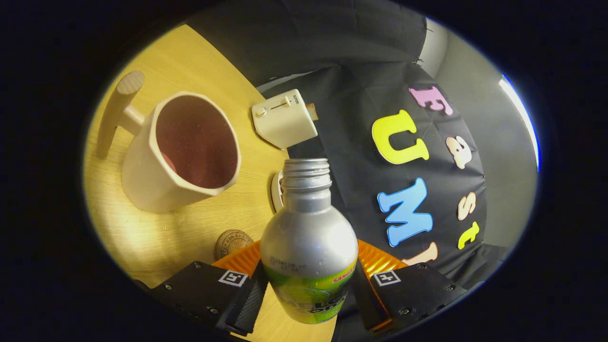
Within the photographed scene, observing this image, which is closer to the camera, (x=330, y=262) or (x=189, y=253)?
(x=330, y=262)

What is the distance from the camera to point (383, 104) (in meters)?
0.71

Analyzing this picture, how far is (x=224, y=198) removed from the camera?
0.20 meters

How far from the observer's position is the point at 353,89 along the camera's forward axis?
752 millimetres

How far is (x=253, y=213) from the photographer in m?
0.25

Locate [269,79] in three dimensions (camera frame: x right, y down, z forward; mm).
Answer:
(-242, -713, 786)

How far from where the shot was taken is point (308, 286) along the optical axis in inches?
2.85

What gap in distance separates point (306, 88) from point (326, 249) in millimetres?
984

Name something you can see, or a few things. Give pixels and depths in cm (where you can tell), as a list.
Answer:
- silver bottle (308, 237): 7.8 cm
- round wooden coaster (233, 243)
- cream toaster (285, 118): 36.8 cm
- cream cup (183, 152)
- wooden table (190, 228): 11.7 cm

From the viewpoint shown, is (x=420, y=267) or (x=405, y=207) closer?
(x=420, y=267)

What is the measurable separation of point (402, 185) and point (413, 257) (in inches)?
19.25

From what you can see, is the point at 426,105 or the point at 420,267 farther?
the point at 426,105

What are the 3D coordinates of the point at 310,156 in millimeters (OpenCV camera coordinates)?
(19, -116, 754)

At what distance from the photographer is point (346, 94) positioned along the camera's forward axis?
29.73 inches

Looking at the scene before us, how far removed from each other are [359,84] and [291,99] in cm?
66.8

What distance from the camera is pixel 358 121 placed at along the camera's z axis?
730mm

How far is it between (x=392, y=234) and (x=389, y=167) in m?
0.39

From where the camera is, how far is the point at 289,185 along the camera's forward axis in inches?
3.42
